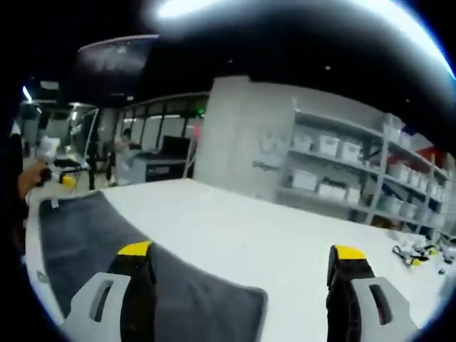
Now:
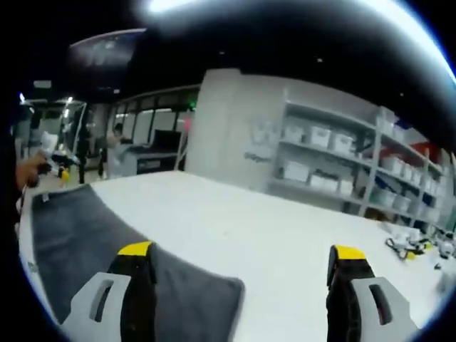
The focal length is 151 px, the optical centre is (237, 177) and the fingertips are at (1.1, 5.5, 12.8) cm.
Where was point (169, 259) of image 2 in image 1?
[191, 272]
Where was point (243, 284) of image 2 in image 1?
[266, 293]
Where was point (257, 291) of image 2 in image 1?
[277, 299]
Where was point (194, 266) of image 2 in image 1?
[217, 278]
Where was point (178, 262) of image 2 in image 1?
[200, 274]
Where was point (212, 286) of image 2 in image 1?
[234, 296]
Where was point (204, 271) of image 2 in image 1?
[226, 282]
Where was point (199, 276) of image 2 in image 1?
[221, 286]
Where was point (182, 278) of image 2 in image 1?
[205, 291]
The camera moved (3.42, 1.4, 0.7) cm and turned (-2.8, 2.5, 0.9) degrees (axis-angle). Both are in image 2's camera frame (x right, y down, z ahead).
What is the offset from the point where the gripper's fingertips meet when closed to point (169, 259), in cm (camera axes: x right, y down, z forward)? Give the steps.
In image 1: (191, 272)
Lens distortion: too large to triangulate
Depth by eye ~ 26.4 cm
Right of the camera ~ -14.5 cm
Down from the camera ~ 17.6 cm
From the fingertips = (right, down, depth) - fingertips = (-14.5, 17.6, 26.4) - (1.1, 5.5, 12.8) = (-15.6, 12.1, 13.6) cm
If I closed now, would that point be between the fingertips? no
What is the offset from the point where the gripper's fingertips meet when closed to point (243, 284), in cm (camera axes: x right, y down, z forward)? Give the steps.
In image 1: (266, 293)
Lens distortion: too large to triangulate
Depth by eye ~ 23.4 cm
Right of the camera ~ 1.2 cm
Down from the camera ~ 20.2 cm
From the fingertips = (right, down, depth) - fingertips = (1.2, 20.2, 23.4) - (1.1, 5.5, 12.8) = (0.1, 14.7, 10.6) cm
If I closed now, would that point be between the fingertips? no
